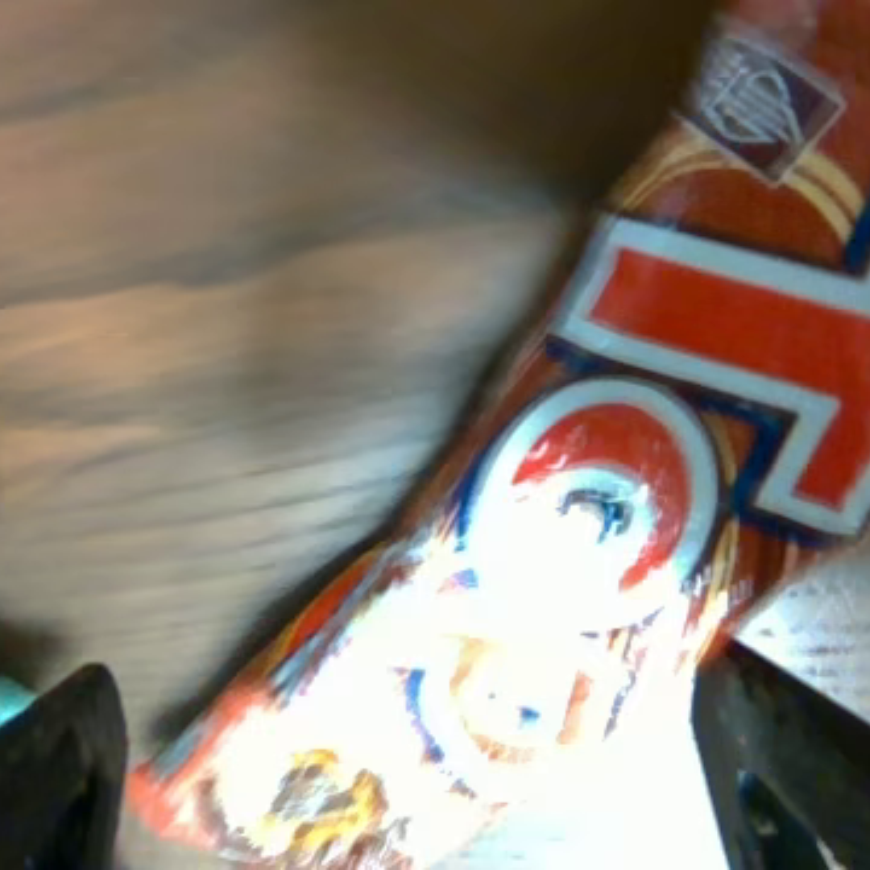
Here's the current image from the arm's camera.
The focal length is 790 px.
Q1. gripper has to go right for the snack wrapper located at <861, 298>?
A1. yes

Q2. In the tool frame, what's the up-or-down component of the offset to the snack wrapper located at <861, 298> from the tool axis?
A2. Shift 2.0 in up to line up.

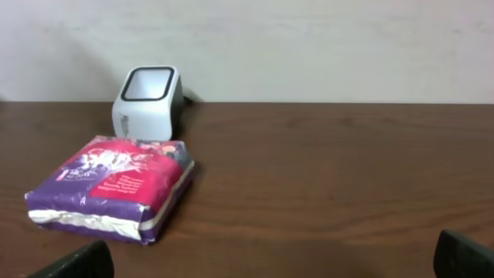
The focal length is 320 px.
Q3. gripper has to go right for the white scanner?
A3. no

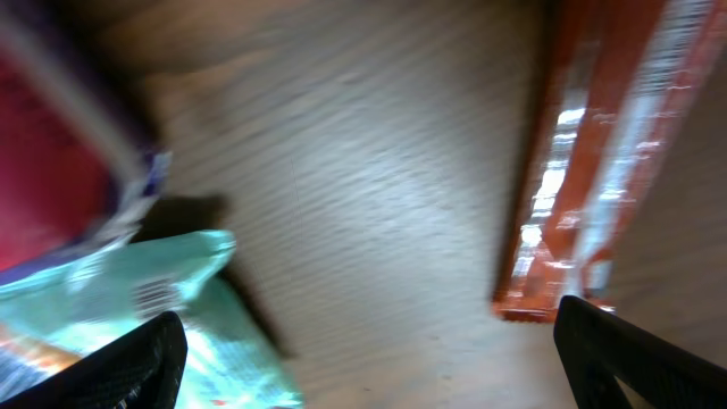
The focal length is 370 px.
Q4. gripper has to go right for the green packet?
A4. no

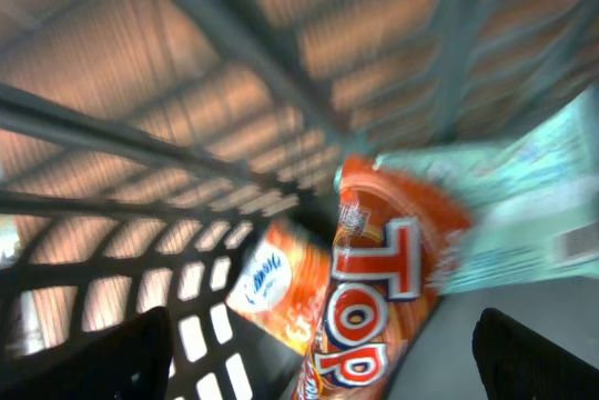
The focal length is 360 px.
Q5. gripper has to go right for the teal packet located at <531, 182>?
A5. yes

